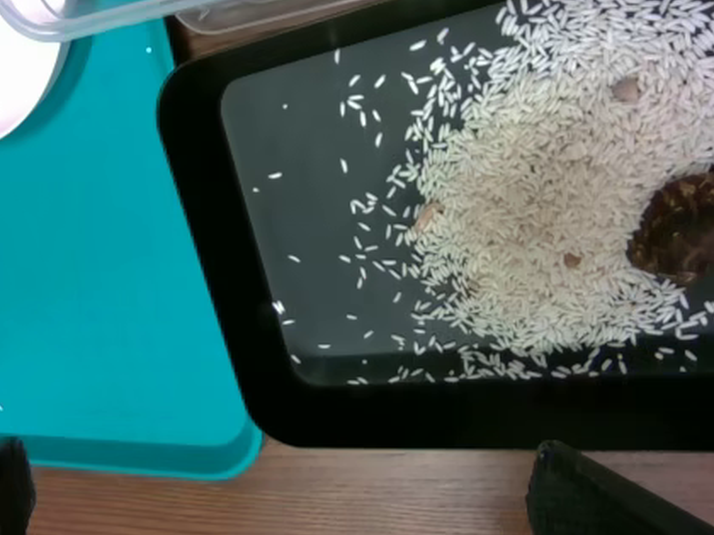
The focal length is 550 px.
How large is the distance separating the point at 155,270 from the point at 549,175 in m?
0.20

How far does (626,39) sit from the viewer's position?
21.4cm

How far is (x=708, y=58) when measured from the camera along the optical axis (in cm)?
21.2

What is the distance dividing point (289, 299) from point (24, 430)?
9.98 inches

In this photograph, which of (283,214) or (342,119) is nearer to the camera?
(342,119)

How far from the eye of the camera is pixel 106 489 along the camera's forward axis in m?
0.38

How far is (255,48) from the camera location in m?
0.22

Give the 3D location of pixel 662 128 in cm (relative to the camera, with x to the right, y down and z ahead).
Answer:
(11.2, -5.2, 22.2)

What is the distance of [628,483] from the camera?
81mm

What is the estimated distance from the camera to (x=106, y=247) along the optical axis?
30.2 centimetres

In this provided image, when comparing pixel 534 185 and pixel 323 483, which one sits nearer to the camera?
pixel 534 185

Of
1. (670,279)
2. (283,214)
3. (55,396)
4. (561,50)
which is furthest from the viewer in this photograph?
(55,396)

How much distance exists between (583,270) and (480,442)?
88mm

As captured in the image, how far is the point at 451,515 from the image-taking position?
31.4cm

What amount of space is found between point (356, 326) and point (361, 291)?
0.02 m

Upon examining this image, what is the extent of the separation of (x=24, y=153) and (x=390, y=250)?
8.41 inches

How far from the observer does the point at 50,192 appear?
297 mm

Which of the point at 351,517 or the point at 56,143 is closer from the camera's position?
the point at 56,143

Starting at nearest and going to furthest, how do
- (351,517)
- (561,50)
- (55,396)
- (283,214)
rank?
(561,50) → (283,214) → (351,517) → (55,396)

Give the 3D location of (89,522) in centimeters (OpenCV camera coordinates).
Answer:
(-20.5, 19.7, 39.8)

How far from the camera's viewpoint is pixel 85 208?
295 millimetres

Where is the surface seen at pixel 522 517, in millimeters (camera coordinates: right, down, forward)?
(86, 131, 303)

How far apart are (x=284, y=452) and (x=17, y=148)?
0.24m
